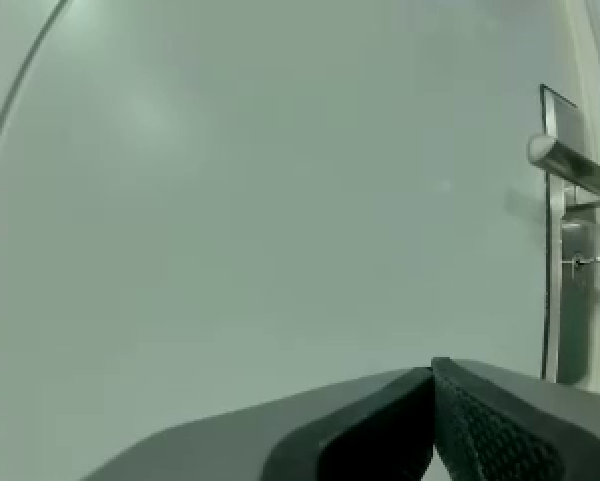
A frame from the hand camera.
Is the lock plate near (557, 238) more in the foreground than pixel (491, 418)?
no
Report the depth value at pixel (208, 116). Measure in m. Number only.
0.185
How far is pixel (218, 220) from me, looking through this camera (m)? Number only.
0.181
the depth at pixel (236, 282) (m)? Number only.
0.180
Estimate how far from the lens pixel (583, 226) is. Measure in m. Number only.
0.208
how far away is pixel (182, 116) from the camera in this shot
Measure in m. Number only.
0.183
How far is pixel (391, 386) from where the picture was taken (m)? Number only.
0.091
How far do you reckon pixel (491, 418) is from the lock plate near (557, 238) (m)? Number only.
0.239
